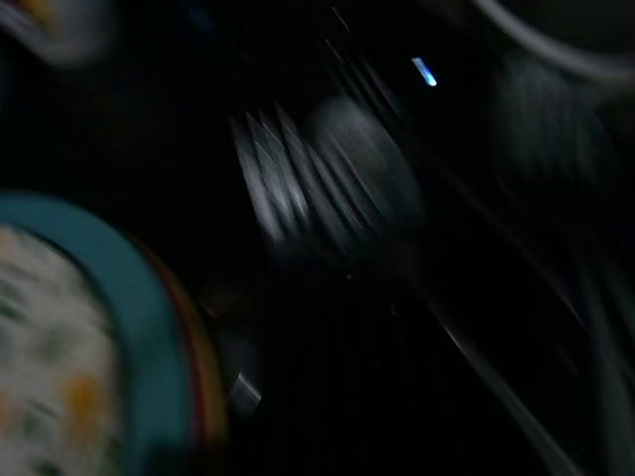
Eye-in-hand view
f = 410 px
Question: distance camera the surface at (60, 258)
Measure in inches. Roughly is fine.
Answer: About 5 in.

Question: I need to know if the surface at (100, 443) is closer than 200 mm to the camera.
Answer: Yes.

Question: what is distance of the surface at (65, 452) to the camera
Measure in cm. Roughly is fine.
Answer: About 11 cm.

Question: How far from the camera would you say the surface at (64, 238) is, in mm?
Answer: About 142 mm.

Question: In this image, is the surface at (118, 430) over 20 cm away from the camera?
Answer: No.

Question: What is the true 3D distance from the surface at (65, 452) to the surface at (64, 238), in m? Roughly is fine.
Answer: About 0.07 m.

